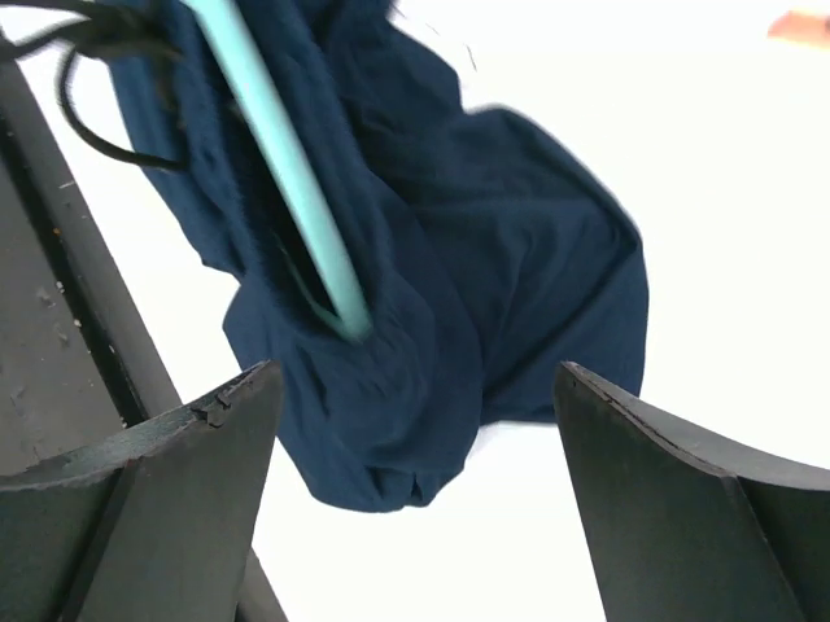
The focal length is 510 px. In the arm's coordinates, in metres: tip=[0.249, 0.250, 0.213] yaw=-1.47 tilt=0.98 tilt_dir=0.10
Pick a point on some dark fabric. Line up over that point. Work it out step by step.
Dark fabric: pixel (519, 285)
Spot straight below the gripper: (418, 367)
Offset right in the image ≈ 0.064 m
Offset up in the image ≈ 0.050 m
Image right, in the arm's axes = (cos(yaw), sin(yaw)) = (cos(-1.47), sin(-1.47)) = (0.101, -0.995)
Image up, in the arm's axes = (-sin(yaw), cos(yaw)) = (0.995, 0.101)
Move = offset right × image right + offset up × image up = 0.064 × (0.101, -0.995) + 0.050 × (0.995, 0.101) = (0.056, -0.059) m
New position = tip + move = (0.249, 0.250) + (0.056, -0.059) = (0.305, 0.191) m
Distance to move = √(0.056² + (-0.059)²) = 0.081 m
Lined up before the move (within 0.02 m)? 0.081 ≥ 0.02, so no
